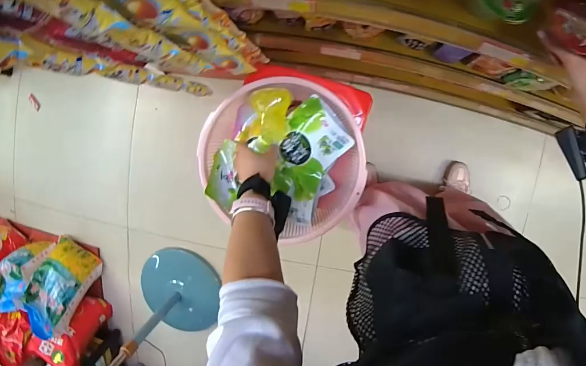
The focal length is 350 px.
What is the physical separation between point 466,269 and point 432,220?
134 mm

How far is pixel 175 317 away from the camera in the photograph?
4.083 ft

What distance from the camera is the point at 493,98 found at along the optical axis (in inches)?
37.27

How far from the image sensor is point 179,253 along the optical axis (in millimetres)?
1444

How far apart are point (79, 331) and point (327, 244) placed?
1.112 meters

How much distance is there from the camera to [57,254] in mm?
1184

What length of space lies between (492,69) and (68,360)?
5.438 feet

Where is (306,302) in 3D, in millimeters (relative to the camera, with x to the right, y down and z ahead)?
(47, 455, 1297)

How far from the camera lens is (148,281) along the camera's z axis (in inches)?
54.33

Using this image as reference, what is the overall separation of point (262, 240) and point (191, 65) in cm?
23.4

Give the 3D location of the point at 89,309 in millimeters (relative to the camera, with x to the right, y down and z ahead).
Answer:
(-913, 517, 1284)

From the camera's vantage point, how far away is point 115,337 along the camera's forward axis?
1371 mm

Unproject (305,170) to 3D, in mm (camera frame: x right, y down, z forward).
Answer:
(23, -24, 672)

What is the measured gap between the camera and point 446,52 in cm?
62.8

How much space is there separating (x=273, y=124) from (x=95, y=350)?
1.311 meters

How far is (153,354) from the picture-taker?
1430mm

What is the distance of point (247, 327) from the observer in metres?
0.285
